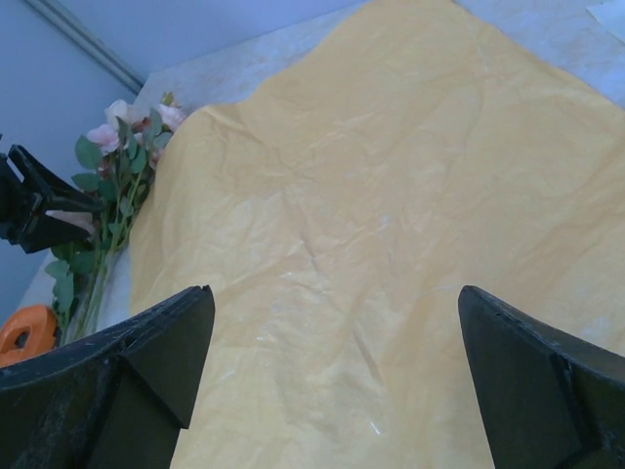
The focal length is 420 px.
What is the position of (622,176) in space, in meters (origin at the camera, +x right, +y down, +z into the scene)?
(0.216, -0.041, 0.276)

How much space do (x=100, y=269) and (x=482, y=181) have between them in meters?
0.52

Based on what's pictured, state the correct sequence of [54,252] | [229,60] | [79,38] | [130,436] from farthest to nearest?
[79,38], [229,60], [54,252], [130,436]

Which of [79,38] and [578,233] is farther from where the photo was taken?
[79,38]

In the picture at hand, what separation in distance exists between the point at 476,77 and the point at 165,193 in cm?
41.6

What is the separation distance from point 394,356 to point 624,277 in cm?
16.3

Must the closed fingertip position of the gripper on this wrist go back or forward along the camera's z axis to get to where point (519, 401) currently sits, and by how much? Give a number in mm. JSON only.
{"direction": "back", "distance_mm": 53}

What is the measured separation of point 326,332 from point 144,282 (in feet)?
0.95

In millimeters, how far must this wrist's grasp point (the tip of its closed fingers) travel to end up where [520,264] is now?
205

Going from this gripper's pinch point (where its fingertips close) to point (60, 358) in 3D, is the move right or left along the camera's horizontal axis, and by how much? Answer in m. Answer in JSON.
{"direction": "left", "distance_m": 0.058}

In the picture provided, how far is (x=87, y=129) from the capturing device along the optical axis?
848 mm

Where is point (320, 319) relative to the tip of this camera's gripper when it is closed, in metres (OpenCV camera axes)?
(0.001, 0.053, 0.222)

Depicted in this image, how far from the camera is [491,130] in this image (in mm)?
365

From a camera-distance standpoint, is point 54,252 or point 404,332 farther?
point 54,252

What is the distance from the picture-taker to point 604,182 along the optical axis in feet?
0.94

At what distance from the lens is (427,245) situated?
0.35 metres

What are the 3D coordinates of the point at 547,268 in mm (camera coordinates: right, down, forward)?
(156, 22, 268)

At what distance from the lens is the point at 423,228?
1.174ft

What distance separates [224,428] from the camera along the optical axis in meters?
0.37

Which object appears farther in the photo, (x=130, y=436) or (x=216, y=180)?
(x=216, y=180)

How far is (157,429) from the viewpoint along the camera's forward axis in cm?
10.7

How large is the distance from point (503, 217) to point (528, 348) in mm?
256

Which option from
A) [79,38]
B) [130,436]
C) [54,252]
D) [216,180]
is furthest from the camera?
[79,38]

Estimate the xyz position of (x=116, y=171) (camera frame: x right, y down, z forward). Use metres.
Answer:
(-0.291, -0.094, 0.651)

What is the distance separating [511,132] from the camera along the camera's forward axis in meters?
0.35

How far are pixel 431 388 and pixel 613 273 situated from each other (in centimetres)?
14.0

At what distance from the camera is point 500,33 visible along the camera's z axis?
0.42m
